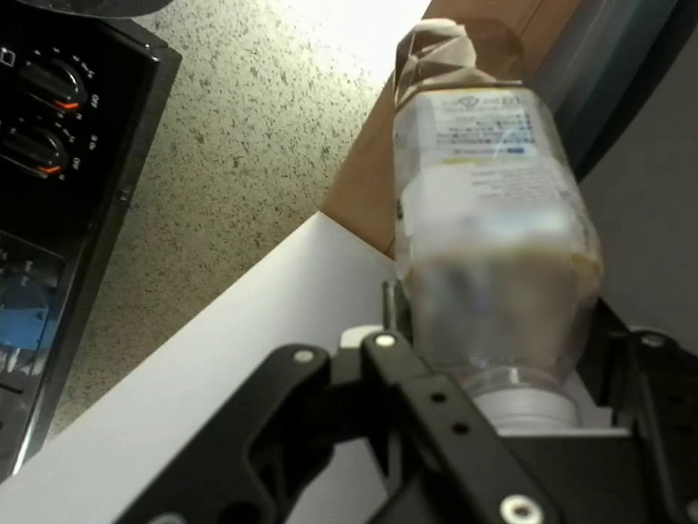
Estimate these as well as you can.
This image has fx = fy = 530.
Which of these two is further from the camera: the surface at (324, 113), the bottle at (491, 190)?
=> the surface at (324, 113)
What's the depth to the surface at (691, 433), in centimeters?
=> 8.3 centimeters
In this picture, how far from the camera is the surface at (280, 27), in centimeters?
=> 59.6 centimeters
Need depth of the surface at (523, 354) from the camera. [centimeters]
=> 13.1 centimeters
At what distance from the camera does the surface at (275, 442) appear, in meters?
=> 0.096 meters
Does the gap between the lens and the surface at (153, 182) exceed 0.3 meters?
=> yes
